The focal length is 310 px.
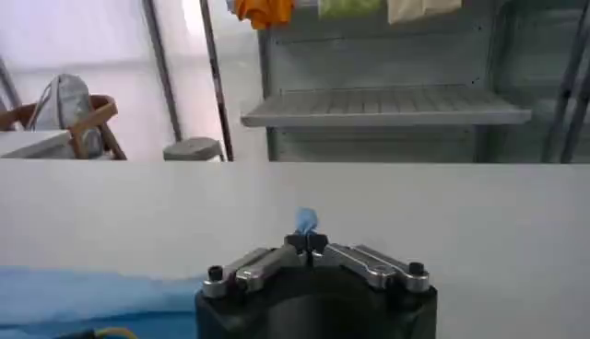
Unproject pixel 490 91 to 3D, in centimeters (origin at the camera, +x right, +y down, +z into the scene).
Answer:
(72.6, -31.6, 114.3)

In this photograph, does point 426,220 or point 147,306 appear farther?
point 426,220

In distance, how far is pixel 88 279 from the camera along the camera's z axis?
0.955ft

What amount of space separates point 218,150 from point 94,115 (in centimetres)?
58.9

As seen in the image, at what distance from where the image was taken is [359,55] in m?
1.263

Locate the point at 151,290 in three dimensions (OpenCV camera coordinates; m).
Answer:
(-0.131, 0.103, 0.271)

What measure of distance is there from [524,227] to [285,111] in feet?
2.876

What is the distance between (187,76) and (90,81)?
0.694 meters

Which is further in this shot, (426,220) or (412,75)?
(412,75)

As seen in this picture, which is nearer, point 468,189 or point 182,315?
point 182,315

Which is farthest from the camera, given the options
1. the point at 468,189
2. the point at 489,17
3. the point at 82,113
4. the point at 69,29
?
the point at 69,29

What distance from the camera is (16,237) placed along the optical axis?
0.371 metres

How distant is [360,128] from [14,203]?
3.828 ft

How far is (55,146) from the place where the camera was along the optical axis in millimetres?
827

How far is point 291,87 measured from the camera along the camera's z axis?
138.4 centimetres

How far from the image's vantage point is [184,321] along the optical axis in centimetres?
23.9

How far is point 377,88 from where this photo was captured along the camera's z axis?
51.34 inches

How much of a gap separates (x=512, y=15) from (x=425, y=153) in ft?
1.883

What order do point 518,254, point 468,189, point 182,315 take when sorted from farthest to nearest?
point 468,189
point 518,254
point 182,315

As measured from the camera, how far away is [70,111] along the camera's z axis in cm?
148.7

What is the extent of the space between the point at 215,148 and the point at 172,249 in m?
1.350

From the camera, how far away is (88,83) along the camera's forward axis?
74.91 inches

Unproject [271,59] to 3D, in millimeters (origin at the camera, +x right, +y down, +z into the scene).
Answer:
(-120, -513, 1350)
